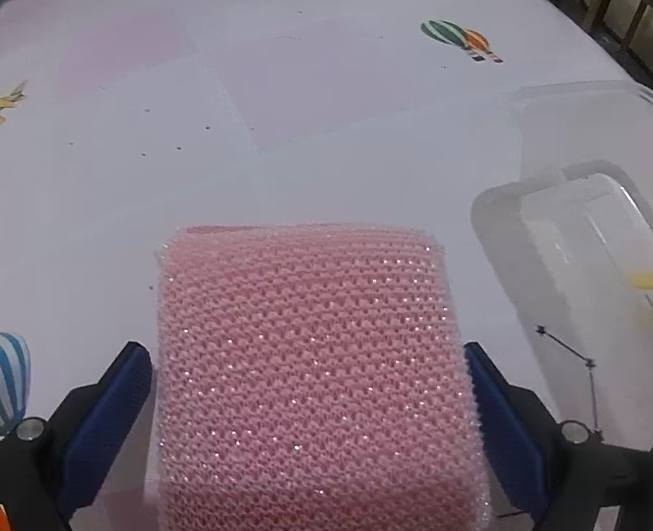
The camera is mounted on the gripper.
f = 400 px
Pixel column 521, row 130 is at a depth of 0.170 m.
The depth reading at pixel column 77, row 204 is 0.143 m.
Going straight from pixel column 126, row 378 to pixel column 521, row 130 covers 0.193 m.
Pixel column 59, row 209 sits 0.142 m from the camera.
